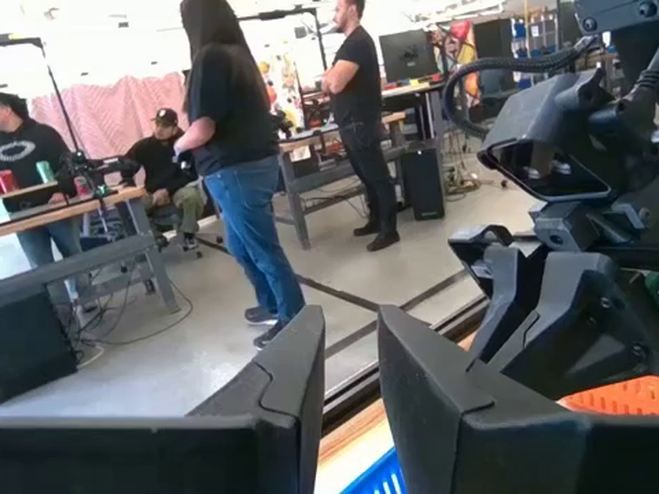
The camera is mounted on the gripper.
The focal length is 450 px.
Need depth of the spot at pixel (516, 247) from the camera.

22 cm.

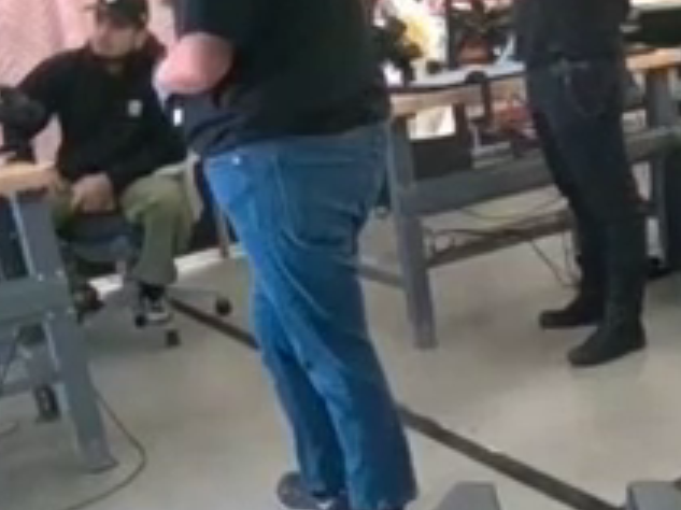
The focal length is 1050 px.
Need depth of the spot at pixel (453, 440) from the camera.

269 cm.

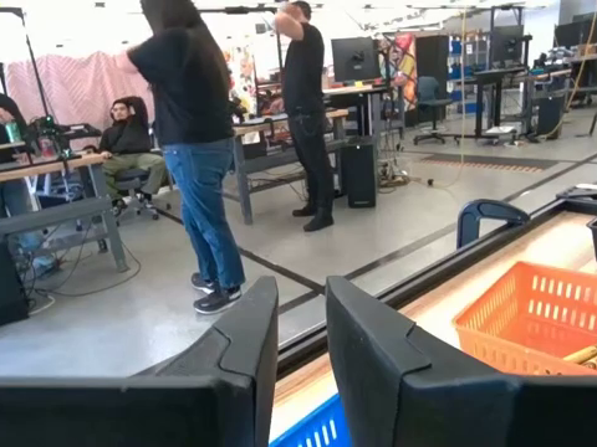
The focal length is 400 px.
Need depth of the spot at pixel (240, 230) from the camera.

330 cm.

